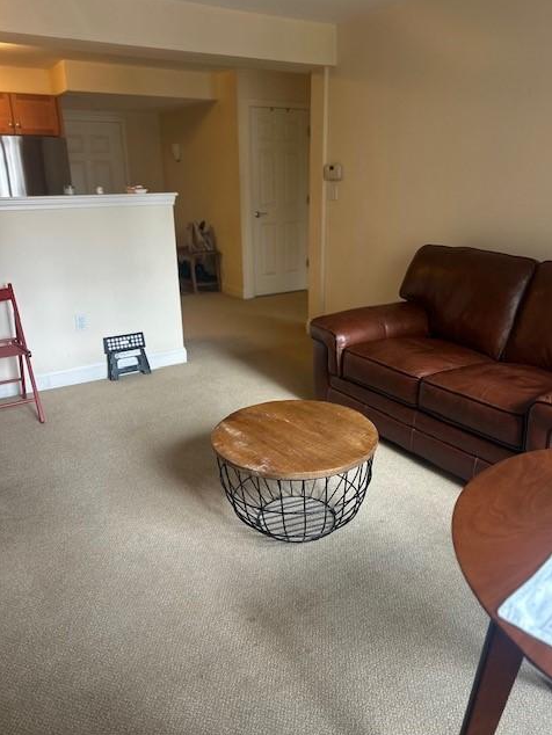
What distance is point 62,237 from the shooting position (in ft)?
11.6

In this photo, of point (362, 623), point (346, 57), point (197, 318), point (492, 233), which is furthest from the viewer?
point (197, 318)

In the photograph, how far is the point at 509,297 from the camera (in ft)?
9.12

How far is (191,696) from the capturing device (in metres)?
1.47

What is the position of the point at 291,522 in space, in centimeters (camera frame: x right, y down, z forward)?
(6, 63, 222)

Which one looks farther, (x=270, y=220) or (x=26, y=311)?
(x=270, y=220)

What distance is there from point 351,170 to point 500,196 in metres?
1.35

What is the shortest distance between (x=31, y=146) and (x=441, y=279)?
470 cm

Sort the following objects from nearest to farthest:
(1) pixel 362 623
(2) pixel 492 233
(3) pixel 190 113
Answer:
(1) pixel 362 623
(2) pixel 492 233
(3) pixel 190 113

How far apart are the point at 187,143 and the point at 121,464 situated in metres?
5.30

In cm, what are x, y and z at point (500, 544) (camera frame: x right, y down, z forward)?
(46, 36, 113)

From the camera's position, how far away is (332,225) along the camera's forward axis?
4494 millimetres

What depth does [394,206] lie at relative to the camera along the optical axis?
3.88m

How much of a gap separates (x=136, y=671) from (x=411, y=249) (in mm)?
3139

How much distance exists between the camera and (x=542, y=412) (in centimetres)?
202

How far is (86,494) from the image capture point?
244 cm

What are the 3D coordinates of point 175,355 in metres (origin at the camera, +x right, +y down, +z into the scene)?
(-0.76, -0.09, 4.18)

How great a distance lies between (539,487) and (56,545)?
67.5 inches

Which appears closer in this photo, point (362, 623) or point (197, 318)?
point (362, 623)

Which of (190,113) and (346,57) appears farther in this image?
(190,113)

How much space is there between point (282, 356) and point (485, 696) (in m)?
3.29

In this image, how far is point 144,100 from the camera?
19.9 ft

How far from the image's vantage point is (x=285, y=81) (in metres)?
5.91
